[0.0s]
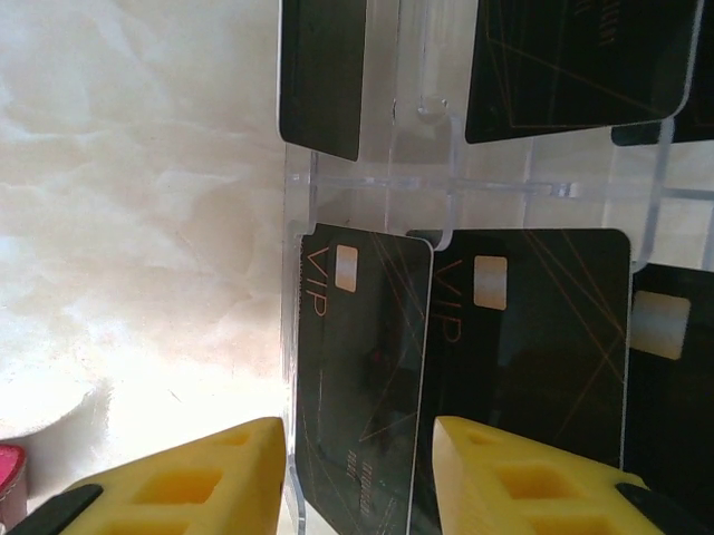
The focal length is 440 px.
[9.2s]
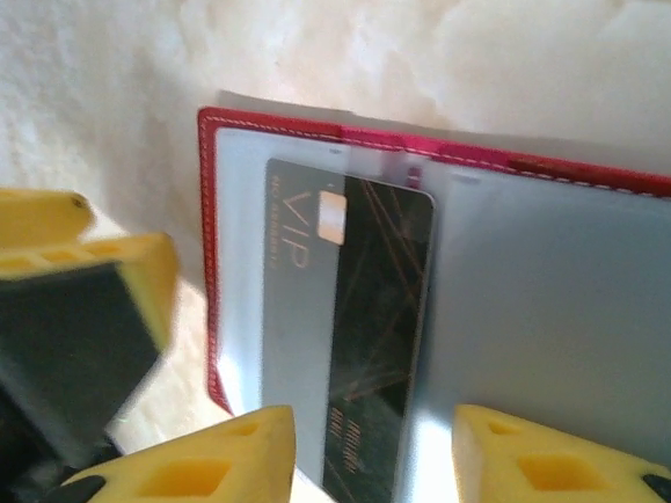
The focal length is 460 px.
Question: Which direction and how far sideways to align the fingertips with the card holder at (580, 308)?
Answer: Right 3 centimeters

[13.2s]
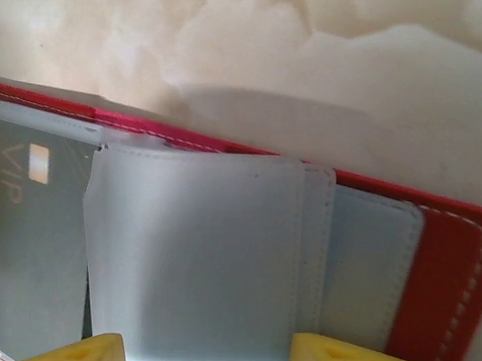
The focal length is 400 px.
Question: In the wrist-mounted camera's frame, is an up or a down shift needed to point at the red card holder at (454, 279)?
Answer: Up

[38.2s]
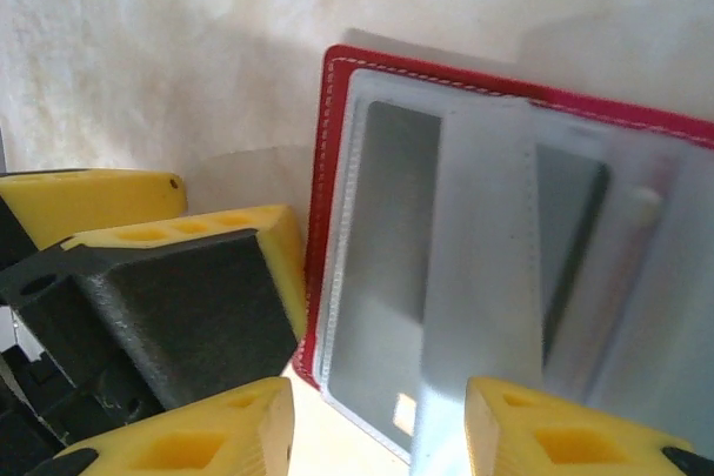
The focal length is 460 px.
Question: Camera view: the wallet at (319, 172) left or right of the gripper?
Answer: Left

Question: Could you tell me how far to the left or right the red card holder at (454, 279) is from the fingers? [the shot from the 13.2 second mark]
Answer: Right 5 centimeters

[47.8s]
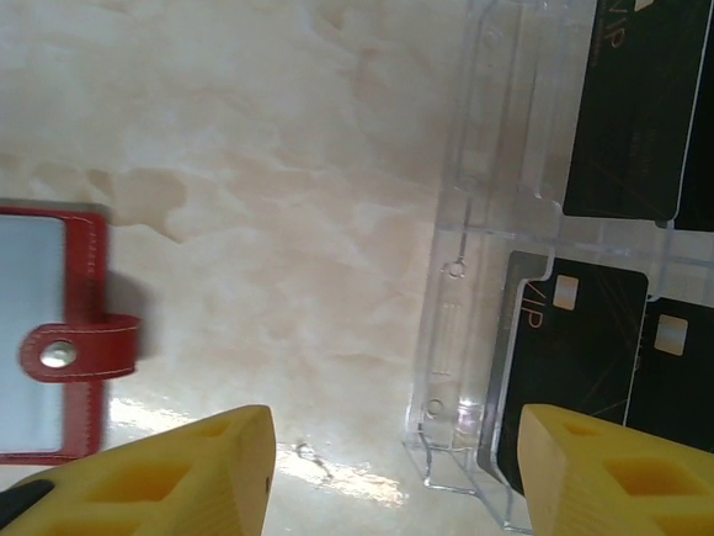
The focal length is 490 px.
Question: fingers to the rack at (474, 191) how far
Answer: 13 centimeters

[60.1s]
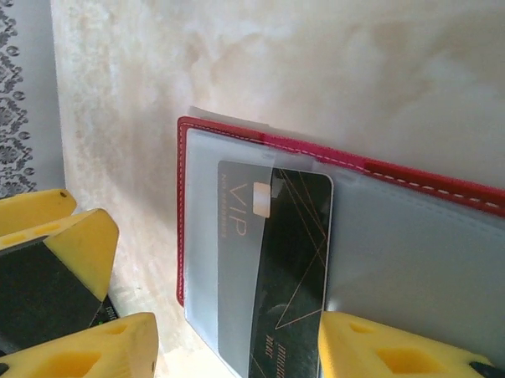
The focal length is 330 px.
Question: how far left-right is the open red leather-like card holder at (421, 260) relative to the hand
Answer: Right 4 centimeters

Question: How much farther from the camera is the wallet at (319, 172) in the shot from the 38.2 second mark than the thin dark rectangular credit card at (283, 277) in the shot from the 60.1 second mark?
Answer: 2 centimeters

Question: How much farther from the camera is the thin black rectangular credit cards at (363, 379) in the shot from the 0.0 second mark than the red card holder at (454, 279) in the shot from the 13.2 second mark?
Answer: 3 centimeters

